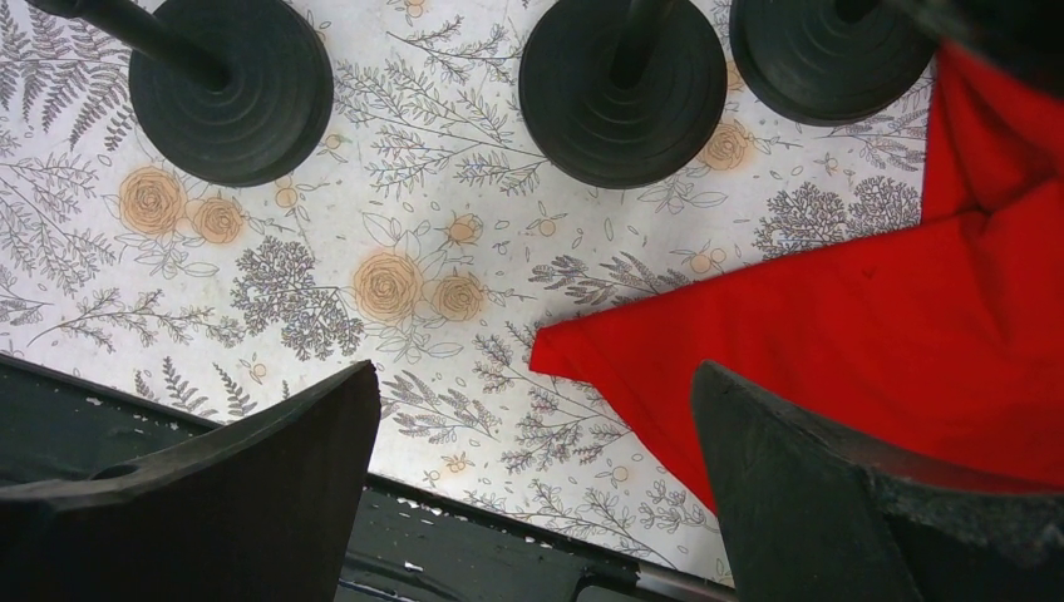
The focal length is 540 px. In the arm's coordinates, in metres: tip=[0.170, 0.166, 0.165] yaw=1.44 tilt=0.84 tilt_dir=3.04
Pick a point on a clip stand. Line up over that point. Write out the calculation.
Clip stand: pixel (622, 84)
Going straight down, the gripper lands at: (547, 329)
Gap right in the image ≈ 0.041 m
Gap up in the image ≈ 0.128 m
Image right, in the arm's axes = (cos(yaw), sin(yaw)) = (cos(1.44), sin(1.44)) = (0.130, 0.991)
Image up, in the arm's axes = (-sin(yaw), cos(yaw)) = (-0.991, 0.130)
Move = gap right · image right + gap up · image up = 0.041 · (0.130, 0.991) + 0.128 · (-0.991, 0.130) = (-0.122, 0.057) m
Target = tip + move = (0.170, 0.166) + (-0.122, 0.057) = (0.048, 0.223) m
Length of the move = √((-0.122)² + 0.057²) = 0.135 m
Lined up already (within 0.02 m)? 0.135 ≥ 0.02, so no
